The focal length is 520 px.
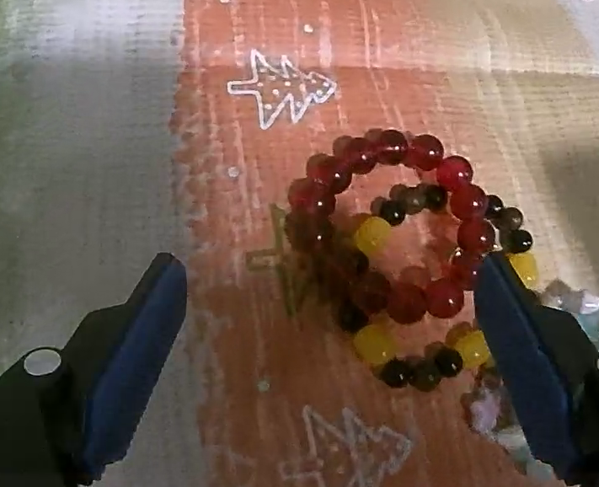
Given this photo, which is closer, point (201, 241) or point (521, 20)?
point (201, 241)

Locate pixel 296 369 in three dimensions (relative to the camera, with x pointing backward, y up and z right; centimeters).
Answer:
(-16.3, -4.0, -0.1)

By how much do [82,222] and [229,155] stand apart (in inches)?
2.25

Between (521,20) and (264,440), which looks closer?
(264,440)

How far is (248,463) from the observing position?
14.9 cm

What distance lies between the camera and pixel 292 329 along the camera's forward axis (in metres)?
0.167

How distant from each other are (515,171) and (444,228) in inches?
1.80

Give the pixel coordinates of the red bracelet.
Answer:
[390,159]

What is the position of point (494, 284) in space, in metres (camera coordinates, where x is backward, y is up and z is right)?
(-0.106, -0.010, 0.041)

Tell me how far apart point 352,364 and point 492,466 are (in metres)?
0.063

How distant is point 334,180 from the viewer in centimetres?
17.9

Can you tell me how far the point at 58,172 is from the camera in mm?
168

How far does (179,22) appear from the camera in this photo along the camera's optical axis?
19.5cm

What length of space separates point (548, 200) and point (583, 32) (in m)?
0.117

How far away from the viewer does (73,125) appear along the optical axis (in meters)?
0.174

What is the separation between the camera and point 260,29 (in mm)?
201

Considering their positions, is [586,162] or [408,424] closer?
[408,424]

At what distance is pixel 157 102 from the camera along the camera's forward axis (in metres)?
0.183
